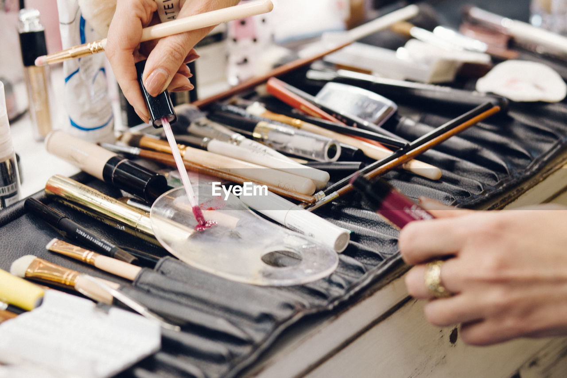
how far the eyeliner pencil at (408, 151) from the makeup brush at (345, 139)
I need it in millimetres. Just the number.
49
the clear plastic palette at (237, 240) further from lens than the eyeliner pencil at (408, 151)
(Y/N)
N
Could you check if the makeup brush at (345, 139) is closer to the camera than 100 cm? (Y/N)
Y
